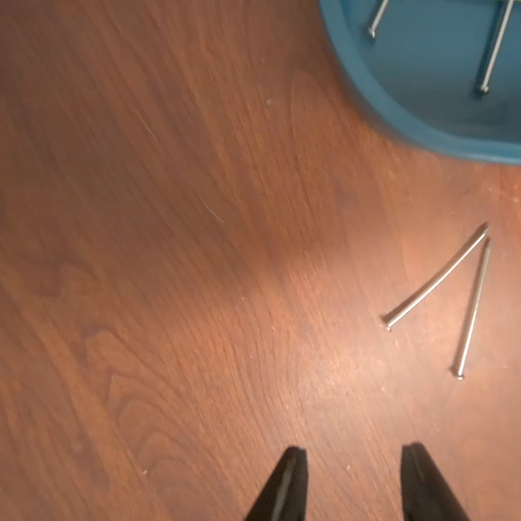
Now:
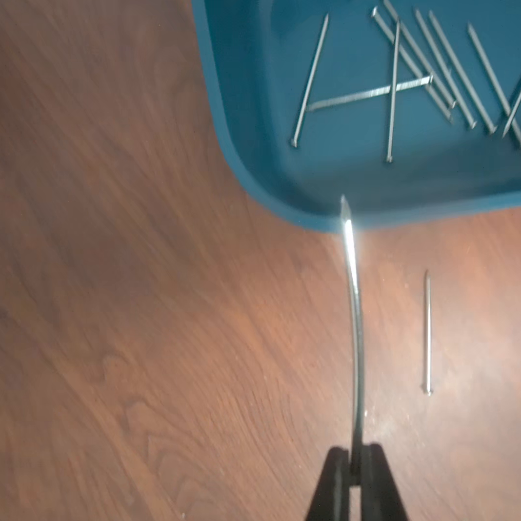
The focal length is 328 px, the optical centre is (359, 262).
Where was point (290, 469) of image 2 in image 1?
[283, 436]
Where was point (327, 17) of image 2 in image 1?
out of view
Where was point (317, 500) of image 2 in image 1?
on the gripper
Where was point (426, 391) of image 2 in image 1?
[456, 375]
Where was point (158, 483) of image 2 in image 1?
[117, 431]
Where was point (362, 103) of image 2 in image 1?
[467, 4]
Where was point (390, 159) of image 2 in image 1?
[484, 89]
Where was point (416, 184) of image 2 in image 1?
[504, 132]
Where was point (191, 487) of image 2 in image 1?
[159, 441]
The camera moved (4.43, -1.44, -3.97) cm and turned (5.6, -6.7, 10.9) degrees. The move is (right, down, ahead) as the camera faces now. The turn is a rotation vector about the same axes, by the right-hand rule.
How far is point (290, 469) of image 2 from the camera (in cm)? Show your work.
In image 1: (283, 436)
Lens distortion: small, but non-square pixels can throw off triangulation
Depth by eye ~ 21.8 cm
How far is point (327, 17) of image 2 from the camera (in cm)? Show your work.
In image 1: out of view, so can't triangulate
Depth by eye ~ 18.8 cm
